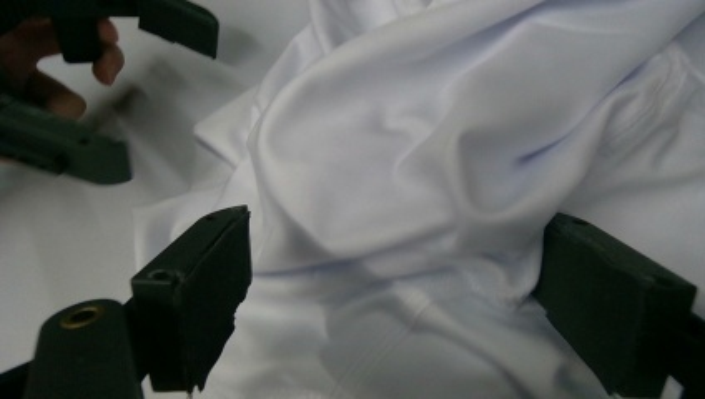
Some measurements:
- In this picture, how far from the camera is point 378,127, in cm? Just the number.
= 11.7
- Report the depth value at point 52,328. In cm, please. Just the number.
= 5.7
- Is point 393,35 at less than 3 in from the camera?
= no
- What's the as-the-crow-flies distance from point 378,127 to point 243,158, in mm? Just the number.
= 75
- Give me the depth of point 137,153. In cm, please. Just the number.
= 20.7
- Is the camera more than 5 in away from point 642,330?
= no
